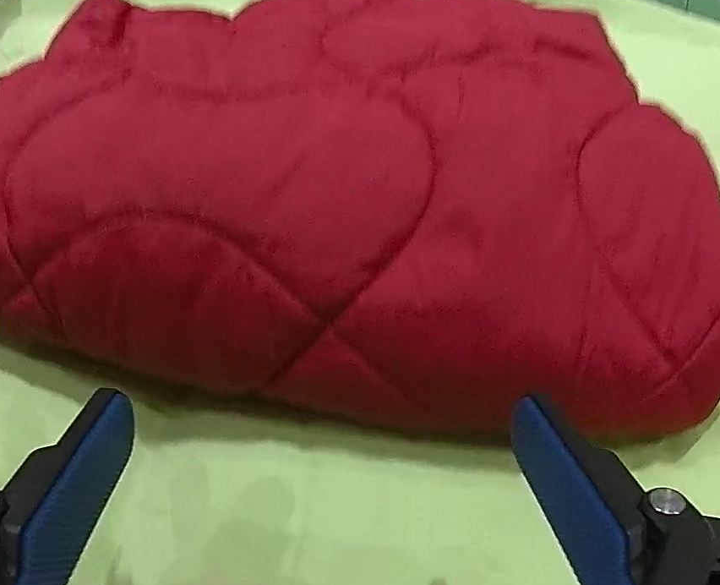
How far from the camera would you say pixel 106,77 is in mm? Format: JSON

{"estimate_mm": 257}

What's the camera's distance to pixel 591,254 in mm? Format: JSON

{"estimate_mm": 182}

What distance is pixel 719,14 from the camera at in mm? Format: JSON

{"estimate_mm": 494}

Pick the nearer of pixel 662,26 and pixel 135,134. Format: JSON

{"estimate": "pixel 135,134"}

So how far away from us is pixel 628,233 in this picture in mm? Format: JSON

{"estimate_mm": 187}

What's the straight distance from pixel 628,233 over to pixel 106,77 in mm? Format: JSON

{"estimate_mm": 282}

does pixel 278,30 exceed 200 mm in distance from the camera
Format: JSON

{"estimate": true}

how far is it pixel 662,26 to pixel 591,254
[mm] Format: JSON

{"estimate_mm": 511}

